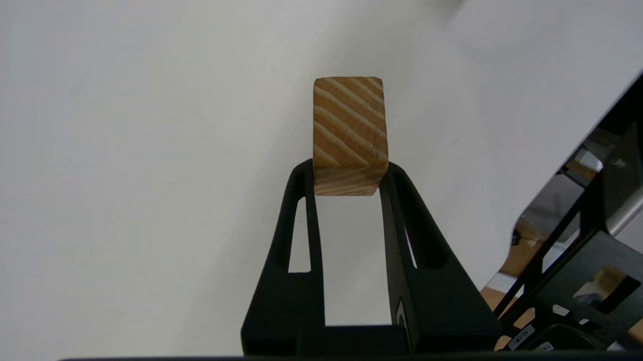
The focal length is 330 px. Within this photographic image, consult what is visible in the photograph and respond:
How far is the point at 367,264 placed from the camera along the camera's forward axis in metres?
0.345

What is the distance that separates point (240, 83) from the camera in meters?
0.272

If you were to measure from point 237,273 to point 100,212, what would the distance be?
5.80 inches

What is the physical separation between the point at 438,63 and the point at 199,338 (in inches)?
15.43

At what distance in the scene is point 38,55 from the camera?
26.1 centimetres

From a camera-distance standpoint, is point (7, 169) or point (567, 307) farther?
point (567, 307)

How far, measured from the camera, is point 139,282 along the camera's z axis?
35.0 cm

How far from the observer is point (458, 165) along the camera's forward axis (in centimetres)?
30.4

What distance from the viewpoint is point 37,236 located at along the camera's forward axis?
12.87 inches

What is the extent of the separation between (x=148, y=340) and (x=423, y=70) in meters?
0.423

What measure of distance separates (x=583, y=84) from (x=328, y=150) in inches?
11.38

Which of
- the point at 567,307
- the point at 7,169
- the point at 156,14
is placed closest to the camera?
the point at 156,14

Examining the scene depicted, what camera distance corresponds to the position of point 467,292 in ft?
0.239

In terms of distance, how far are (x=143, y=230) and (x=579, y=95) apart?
1.404 feet

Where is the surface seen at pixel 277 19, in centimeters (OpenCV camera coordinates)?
(-3.9, -13.1, 25.4)

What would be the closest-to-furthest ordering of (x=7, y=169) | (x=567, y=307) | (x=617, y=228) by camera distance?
(x=7, y=169)
(x=617, y=228)
(x=567, y=307)

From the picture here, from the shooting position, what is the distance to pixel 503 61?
0.269 metres

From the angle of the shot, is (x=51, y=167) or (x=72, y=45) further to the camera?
(x=51, y=167)

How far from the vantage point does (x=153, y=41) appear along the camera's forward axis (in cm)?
25.8

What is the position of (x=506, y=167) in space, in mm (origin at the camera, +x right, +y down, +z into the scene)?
(170, -17, 305)

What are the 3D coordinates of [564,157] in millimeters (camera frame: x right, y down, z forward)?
(225, -26, 304)

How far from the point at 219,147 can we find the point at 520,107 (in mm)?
270

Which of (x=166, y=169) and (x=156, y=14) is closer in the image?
(x=156, y=14)
